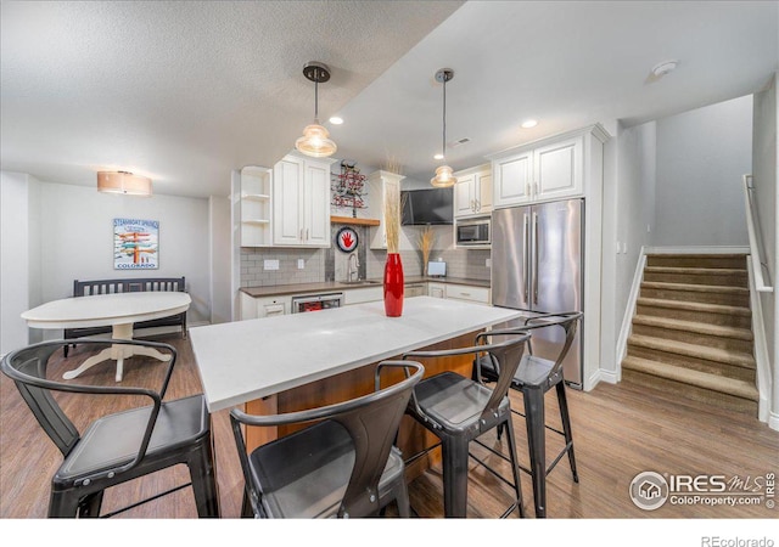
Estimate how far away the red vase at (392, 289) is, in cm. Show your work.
Edges: (394, 252), (394, 317)
True span ≈ 36.7 cm
Apparent span = 317 - 252 = 65 px
Focal length ≈ 300 px
Depth = focal length * true span / apparent span = 300 * 36.7 / 65 = 169.4 cm
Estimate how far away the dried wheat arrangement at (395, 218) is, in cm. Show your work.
Edges: (394, 191), (391, 253)
True span ≈ 36.4 cm
Apparent span = sqrt((394 - 391)^2 + (253 - 191)^2) = 62 px
Depth = focal length * true span / apparent span = 300 * 36.4 / 62 = 176.1 cm
